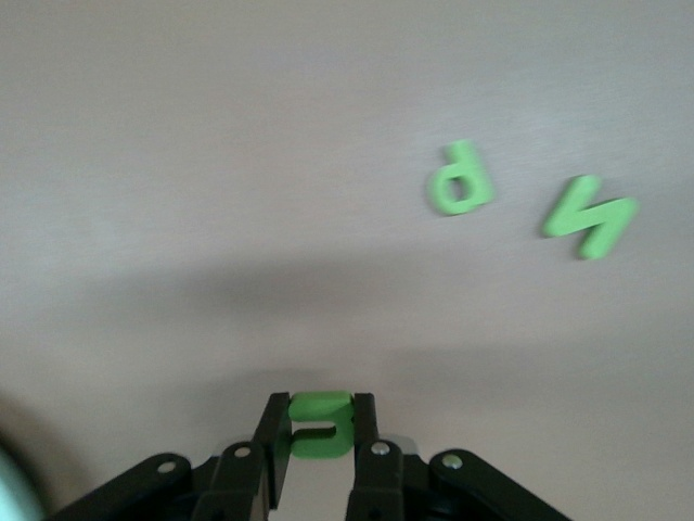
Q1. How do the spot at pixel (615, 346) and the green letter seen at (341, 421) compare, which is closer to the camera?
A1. The green letter seen at (341, 421)

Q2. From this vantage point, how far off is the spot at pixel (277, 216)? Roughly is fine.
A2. 21 centimetres

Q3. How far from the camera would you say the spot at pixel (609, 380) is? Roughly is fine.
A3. 20 centimetres

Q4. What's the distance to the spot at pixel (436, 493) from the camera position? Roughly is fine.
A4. 11 centimetres

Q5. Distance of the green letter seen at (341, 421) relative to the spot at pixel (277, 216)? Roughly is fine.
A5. 11 centimetres

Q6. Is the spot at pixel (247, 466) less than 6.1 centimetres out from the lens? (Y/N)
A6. N

